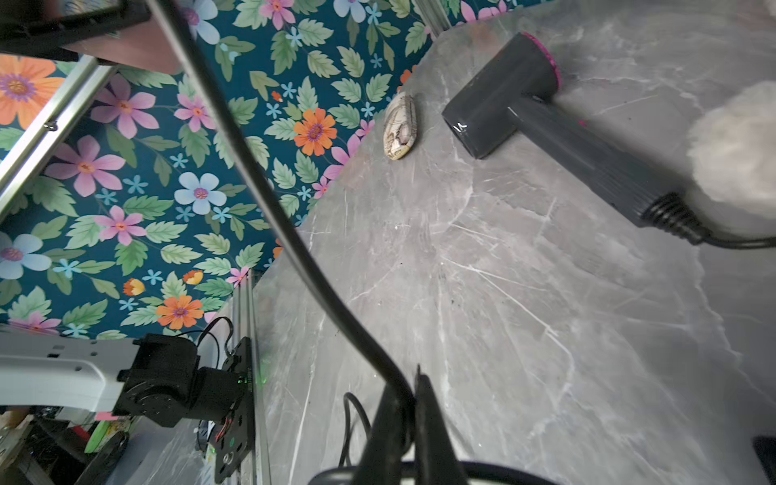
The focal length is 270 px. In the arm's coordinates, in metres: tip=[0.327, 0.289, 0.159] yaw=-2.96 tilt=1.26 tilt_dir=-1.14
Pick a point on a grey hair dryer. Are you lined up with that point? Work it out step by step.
Grey hair dryer: pixel (502, 103)
Going straight down, the gripper lands at: (533, 439)
Gap right in the picture ≈ 0.066 m, after correcting for the viewing angle (in raw pixels, the point is left of the landing spot)
Gap up in the picture ≈ 0.267 m
Picture right, in the arm's axes = (cos(yaw), sin(yaw)) = (cos(-2.96), sin(-2.96)) = (-0.984, -0.181)
Picture up, in the arm's axes = (-sin(yaw), cos(yaw)) = (0.181, -0.984)
Move = gap right × picture right + gap up × picture up = 0.066 × (-0.984, -0.181) + 0.267 × (0.181, -0.984) = (-0.017, -0.275) m
Goal = tip + move = (0.327, 0.289) + (-0.017, -0.275) = (0.310, 0.014) m
Length of the move = √((-0.017)² + (-0.275)²) = 0.276 m
Lined up (within 0.02 m)? 0.276 ≥ 0.02, so no
